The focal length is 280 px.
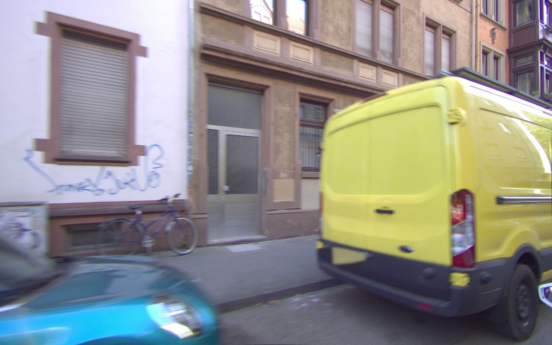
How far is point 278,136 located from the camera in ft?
22.4

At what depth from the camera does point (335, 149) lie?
3.59 m

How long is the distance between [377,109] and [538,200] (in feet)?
6.57

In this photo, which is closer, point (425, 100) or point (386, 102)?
point (425, 100)

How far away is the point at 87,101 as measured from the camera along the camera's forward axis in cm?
508

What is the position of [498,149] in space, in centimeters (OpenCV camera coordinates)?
(215, -23, 276)

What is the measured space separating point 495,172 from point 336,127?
5.58 feet

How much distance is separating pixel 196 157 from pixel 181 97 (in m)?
1.20

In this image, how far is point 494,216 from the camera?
8.62ft

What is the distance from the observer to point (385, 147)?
2933 mm

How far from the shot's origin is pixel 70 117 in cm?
493

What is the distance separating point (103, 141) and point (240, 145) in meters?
3.66

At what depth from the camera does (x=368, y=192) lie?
121 inches

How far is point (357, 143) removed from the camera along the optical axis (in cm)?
324

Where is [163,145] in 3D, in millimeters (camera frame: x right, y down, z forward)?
(-2237, -543, 5525)

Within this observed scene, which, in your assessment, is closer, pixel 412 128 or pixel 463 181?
pixel 463 181

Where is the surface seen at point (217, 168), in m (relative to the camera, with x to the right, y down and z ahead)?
(-1.34, -0.12, 6.28)

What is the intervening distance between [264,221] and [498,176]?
4.72 m

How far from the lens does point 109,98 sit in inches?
206

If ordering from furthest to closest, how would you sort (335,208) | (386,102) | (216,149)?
(216,149)
(335,208)
(386,102)

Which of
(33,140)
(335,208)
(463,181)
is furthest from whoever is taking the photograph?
(33,140)

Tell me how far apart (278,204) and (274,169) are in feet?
2.64

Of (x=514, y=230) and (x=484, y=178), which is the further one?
(x=514, y=230)
